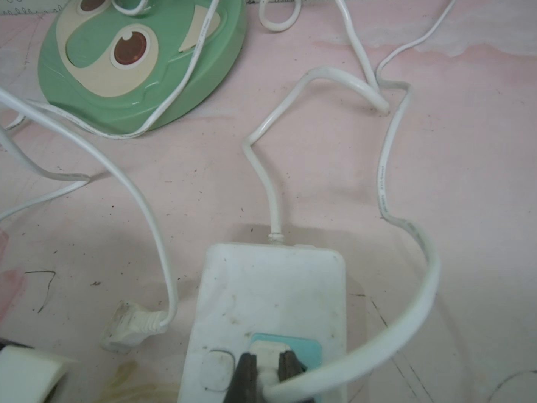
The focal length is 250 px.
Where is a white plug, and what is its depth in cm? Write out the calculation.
Location: (133, 323)
Endpoints: (128, 352), (141, 306)
Size in pixels = sqrt((141 - 128)^2 + (352 - 306)^2) = 48 px
Physical size: about 2.9 cm
Depth = focal length * physical size / size in pixels = 250 * 2.9 / 48 = 15.1 cm
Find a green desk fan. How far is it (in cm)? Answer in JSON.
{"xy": [113, 58], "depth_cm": 21.8}
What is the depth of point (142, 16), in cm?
22.5
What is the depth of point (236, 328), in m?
0.125
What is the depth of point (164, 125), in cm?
22.4
